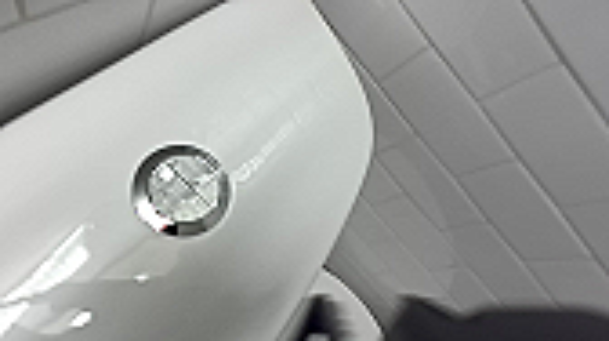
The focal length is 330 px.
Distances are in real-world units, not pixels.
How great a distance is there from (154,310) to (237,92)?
0.160 metres

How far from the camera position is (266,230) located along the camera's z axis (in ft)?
0.752

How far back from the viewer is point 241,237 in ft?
0.716

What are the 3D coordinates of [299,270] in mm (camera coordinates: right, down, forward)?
(-1, 65, 232)

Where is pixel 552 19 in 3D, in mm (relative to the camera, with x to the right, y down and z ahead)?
(206, -130, 262)

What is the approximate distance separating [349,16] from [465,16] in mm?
118

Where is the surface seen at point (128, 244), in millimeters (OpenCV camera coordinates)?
(-98, 37, 186)

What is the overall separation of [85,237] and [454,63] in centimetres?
34.5

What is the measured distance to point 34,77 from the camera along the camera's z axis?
0.181 m

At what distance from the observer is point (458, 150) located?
0.379 meters

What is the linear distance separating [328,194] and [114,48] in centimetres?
18.6

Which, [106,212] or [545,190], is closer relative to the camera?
[106,212]

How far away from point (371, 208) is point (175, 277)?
383 mm

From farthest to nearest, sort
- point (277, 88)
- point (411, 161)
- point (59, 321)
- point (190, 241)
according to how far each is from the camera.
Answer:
point (411, 161), point (277, 88), point (190, 241), point (59, 321)

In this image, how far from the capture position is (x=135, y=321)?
0.177m

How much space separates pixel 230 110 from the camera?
243 millimetres

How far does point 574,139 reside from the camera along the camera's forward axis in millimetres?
303

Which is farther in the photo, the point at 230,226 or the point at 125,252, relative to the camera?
the point at 230,226

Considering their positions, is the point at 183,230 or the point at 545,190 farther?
the point at 545,190

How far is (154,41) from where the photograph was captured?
9.09 inches

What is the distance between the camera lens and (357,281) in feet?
2.325

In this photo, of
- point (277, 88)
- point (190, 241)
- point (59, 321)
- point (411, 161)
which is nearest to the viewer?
point (59, 321)

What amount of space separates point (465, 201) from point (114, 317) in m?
0.396
